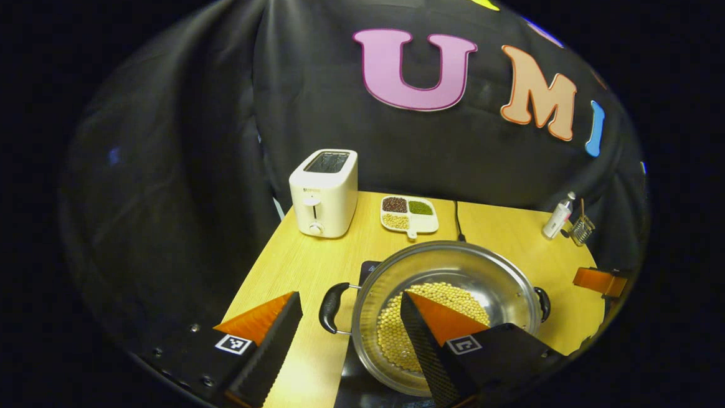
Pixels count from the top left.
Input: Quick one: depth of the point at x=389, y=147 in centimetres? Tell me briefly.
Output: Depth: 55.5 centimeters.
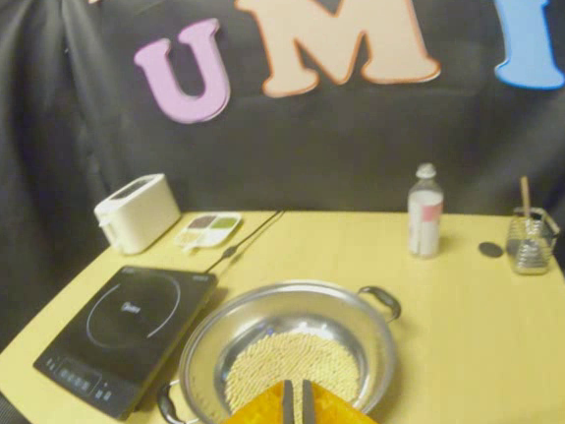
Input: Quick one: depth of the point at x=264, y=269 in centimetres? Tell me briefly.
Output: Depth: 63.4 centimeters.
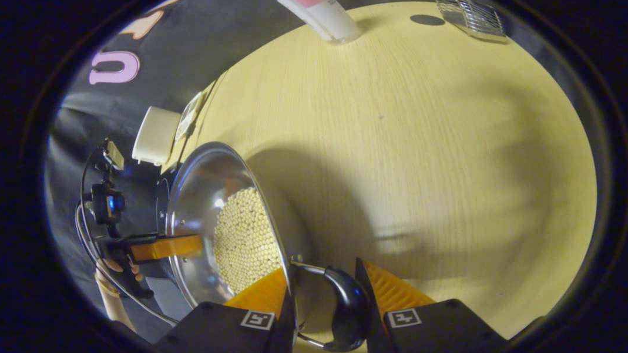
Input: Quick one: depth of the point at x=244, y=152 in centimetres? Tell me briefly.
Output: Depth: 27.0 centimeters.
